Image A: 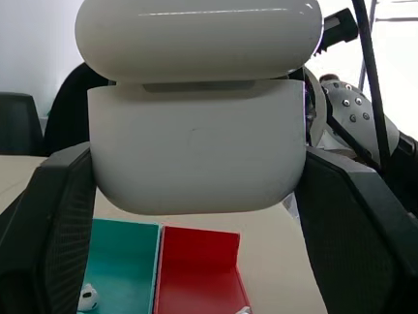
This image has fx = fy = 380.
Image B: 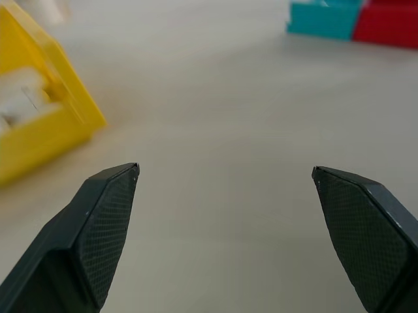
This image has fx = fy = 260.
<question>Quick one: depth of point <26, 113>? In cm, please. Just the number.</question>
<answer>21.8</answer>
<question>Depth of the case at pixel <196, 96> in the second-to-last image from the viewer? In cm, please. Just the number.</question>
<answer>8.6</answer>
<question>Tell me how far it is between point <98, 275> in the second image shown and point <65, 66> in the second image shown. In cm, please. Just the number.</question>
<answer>16.9</answer>
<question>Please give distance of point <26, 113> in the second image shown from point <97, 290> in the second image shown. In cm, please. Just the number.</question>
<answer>21.2</answer>
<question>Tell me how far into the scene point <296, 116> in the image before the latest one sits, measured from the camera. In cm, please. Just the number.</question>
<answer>8.8</answer>
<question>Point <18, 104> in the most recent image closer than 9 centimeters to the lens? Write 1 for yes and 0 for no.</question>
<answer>0</answer>
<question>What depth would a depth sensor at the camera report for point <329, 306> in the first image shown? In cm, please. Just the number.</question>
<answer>8.1</answer>
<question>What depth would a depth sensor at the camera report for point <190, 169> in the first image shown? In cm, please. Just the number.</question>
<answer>8.7</answer>
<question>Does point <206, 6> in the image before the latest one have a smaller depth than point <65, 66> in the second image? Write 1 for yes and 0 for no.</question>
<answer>1</answer>
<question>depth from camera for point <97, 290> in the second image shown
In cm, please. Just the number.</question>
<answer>6.5</answer>
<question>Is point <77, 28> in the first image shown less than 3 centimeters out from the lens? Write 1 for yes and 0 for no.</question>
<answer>0</answer>
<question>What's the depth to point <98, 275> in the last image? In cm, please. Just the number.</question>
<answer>6.6</answer>
